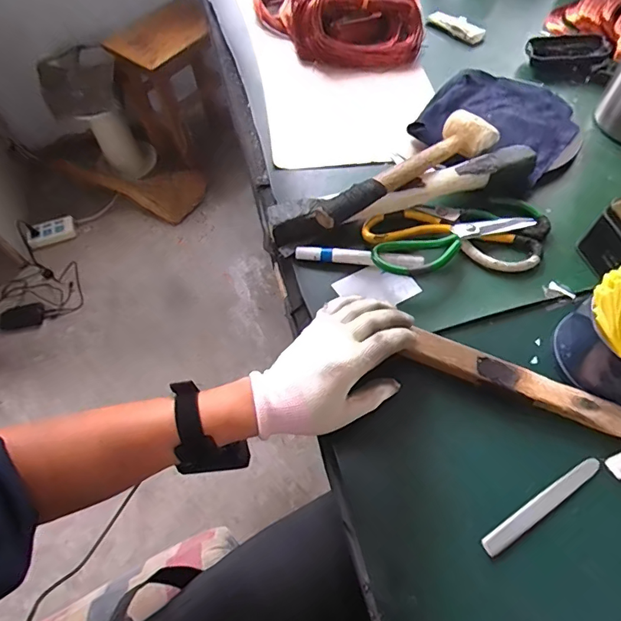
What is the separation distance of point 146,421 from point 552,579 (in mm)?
366

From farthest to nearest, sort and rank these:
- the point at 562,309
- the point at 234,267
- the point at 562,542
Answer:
the point at 234,267 → the point at 562,309 → the point at 562,542

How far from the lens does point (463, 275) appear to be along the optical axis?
0.51 metres

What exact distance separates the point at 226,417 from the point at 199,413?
0.080ft

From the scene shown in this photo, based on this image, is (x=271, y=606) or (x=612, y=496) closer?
(x=612, y=496)

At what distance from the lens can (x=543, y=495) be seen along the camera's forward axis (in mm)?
397

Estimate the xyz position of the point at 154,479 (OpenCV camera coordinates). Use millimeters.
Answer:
(-400, 433, 1167)

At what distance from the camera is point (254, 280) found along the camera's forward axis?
1.49m

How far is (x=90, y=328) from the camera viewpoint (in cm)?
144.9

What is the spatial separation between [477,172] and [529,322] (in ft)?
0.62

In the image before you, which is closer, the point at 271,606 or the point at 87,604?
the point at 271,606

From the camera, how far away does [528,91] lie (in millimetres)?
657

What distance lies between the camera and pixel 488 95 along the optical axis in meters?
0.65

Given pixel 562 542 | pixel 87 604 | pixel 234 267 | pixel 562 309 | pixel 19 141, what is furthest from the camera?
pixel 19 141

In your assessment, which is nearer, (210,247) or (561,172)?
(561,172)

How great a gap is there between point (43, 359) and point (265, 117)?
1.11 metres

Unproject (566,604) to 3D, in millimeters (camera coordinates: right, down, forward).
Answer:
(202, 232, 359)

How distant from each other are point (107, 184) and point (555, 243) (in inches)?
59.41

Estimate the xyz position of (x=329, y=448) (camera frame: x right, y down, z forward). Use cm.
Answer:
(1.7, 12.9, 42.6)

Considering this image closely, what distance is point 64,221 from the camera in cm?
163.5

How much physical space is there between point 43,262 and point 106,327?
428 millimetres

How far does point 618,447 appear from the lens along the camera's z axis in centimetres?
41.4

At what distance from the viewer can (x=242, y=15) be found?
778mm
